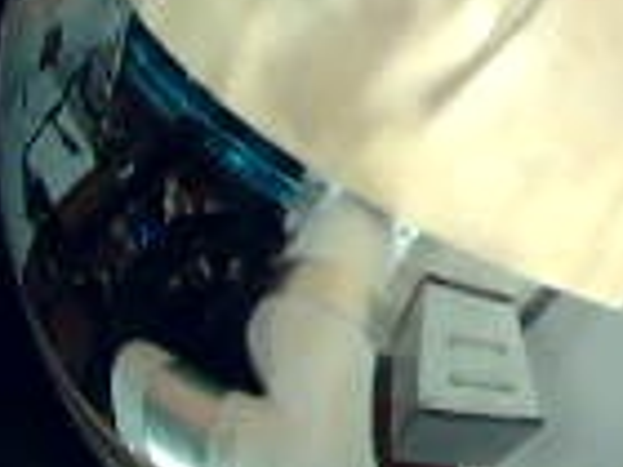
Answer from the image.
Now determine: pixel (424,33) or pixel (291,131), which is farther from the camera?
pixel (291,131)

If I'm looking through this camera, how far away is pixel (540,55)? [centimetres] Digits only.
19.9

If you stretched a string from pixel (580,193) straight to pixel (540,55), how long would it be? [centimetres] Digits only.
14.8

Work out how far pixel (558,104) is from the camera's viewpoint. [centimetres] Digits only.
21.5

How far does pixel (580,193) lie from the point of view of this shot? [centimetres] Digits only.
25.3

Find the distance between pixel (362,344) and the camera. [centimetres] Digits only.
26.0

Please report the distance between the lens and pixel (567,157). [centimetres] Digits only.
23.8

